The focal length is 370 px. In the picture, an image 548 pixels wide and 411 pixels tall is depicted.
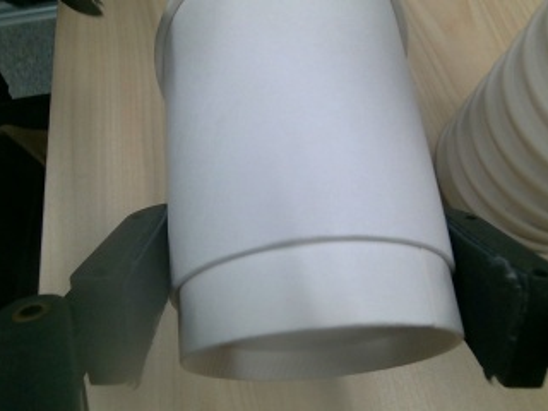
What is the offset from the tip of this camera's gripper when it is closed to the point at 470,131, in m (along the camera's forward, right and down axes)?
(0.050, 0.079, -0.039)

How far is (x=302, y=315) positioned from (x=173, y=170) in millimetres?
43

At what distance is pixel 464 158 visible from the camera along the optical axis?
0.17m

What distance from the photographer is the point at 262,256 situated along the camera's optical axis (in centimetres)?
6.0

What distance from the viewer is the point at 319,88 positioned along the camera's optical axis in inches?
2.81

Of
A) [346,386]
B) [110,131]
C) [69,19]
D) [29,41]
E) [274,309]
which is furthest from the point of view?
[29,41]

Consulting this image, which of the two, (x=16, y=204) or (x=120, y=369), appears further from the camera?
(x=16, y=204)

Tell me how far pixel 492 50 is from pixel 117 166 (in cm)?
22.7

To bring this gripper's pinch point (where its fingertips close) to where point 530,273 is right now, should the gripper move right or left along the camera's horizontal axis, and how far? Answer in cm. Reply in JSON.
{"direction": "right", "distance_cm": 3.6}

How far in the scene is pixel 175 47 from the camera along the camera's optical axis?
89 millimetres

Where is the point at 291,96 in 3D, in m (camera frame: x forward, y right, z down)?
(0.071, 0.003, -0.021)

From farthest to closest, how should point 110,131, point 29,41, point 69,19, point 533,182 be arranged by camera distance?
point 29,41 → point 69,19 → point 110,131 → point 533,182

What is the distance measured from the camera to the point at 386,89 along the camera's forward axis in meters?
0.08

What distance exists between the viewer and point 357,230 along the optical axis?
0.199 ft

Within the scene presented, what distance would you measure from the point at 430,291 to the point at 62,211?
0.577ft

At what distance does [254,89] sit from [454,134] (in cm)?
13.7

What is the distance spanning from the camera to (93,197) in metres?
0.18

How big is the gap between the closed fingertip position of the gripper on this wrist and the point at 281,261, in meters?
0.05

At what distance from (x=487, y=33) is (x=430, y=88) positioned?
0.06 metres

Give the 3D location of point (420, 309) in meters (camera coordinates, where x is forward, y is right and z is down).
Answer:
(0.061, 0.024, 0.017)

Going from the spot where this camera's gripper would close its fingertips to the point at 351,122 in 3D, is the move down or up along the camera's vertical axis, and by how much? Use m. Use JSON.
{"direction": "up", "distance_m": 0.022}

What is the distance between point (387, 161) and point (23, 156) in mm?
284

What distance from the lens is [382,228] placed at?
62 mm

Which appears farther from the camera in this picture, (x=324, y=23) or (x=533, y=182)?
(x=533, y=182)

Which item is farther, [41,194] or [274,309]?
[41,194]

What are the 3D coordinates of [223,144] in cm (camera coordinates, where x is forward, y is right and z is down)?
(7.1, -1.0, -1.2)

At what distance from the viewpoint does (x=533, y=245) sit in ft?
0.53
